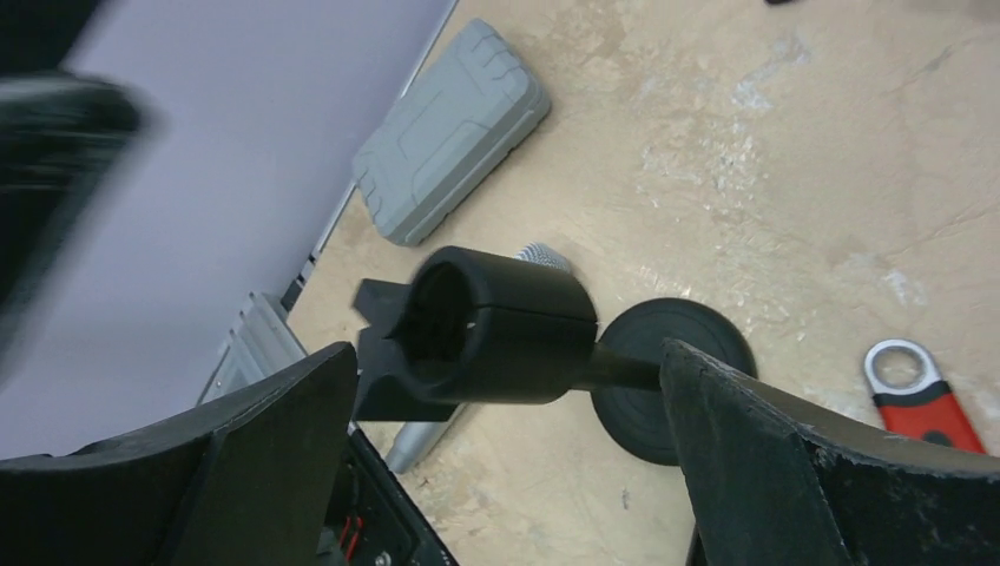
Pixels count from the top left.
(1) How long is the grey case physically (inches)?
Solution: 7.7 in.
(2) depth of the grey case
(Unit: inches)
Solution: 17.3 in.
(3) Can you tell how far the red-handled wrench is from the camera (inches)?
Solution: 10.1 in.
